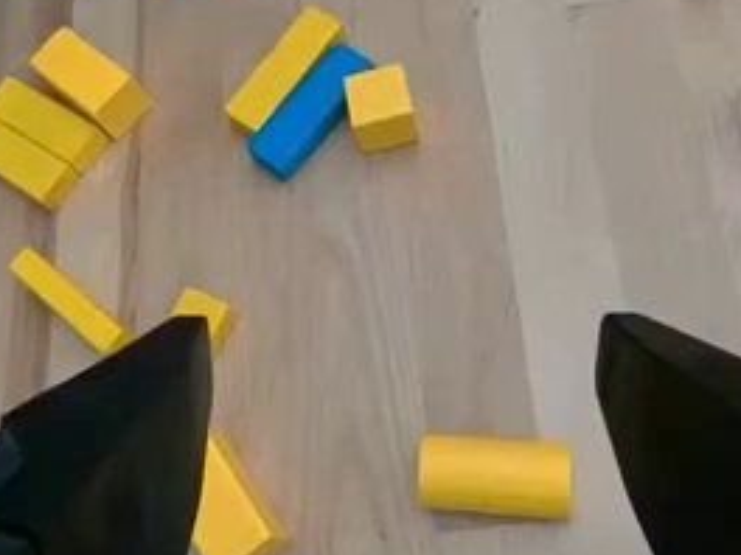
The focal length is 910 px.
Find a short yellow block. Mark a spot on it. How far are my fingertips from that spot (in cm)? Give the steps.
Where the fingertips would meet: at (411, 352), depth ≈ 10.9 cm
Short yellow block: at (74, 65), depth ≈ 49.3 cm
Ahead = object depth - fingertip depth = 49.3 - 10.9 = 38.4 cm
Right of the fingertips ≈ -14.6 cm
Down from the fingertips ≈ -9.0 cm
Straight-line distance = sqrt(ahead^2 + right^2 + down^2) = sqrt(38.4^2 + (-14.6)^2 + (-9.0)^2) = 42.1 cm
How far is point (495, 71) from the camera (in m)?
0.464
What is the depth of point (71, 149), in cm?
48.8
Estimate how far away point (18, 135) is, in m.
0.501
